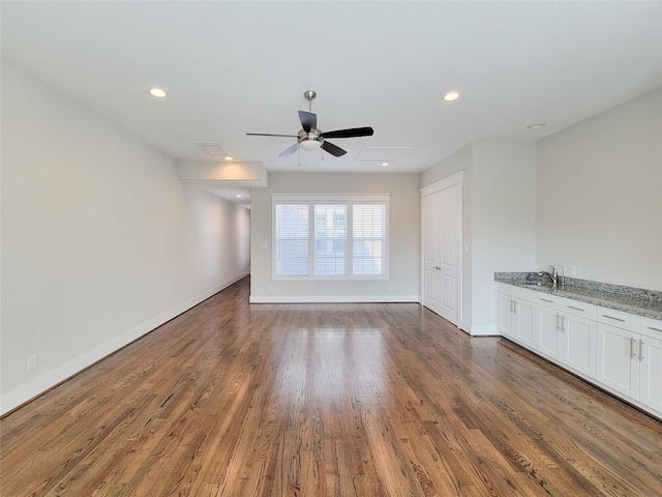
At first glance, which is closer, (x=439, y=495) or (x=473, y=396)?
(x=439, y=495)

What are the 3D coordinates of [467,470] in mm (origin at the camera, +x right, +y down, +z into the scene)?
(833, 1358, 1690)

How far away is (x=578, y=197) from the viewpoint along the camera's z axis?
343cm

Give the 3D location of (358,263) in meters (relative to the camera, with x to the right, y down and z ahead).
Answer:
(0.61, 0.34, 6.20)

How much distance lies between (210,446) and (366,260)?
4.73 meters

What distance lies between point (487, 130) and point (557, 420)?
3.27m

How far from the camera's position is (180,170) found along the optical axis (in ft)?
16.7

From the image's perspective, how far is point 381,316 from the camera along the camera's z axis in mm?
5129

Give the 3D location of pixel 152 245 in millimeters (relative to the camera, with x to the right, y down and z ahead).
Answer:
(-2766, -40, 4281)

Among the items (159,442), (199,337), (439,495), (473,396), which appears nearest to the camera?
(439,495)

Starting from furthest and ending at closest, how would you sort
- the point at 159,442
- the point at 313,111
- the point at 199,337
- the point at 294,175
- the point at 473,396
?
the point at 294,175
the point at 199,337
the point at 313,111
the point at 473,396
the point at 159,442

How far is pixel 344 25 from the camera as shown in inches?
73.1

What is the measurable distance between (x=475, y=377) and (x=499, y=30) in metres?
3.01

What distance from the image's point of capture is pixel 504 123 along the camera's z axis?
342 cm

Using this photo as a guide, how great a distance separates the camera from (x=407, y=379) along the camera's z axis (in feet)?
9.22

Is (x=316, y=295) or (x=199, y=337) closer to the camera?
(x=199, y=337)

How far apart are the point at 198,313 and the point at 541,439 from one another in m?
5.25

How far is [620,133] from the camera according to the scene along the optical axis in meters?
2.95

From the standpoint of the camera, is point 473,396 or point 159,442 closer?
point 159,442

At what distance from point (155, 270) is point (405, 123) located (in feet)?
14.0

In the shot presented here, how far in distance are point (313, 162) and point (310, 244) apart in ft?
5.96

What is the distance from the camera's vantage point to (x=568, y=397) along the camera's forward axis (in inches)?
98.7

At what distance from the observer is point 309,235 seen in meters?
6.13
